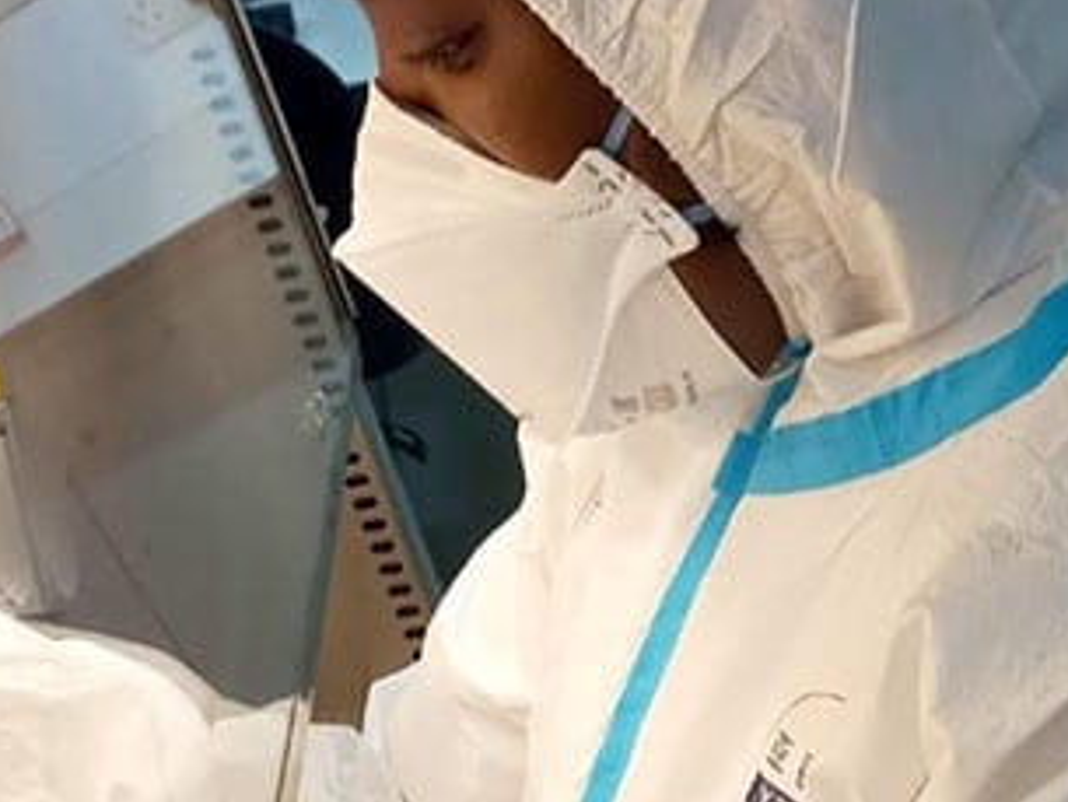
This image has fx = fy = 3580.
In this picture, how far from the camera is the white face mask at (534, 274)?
The camera is 1.097 m from the white face mask at (534, 274).
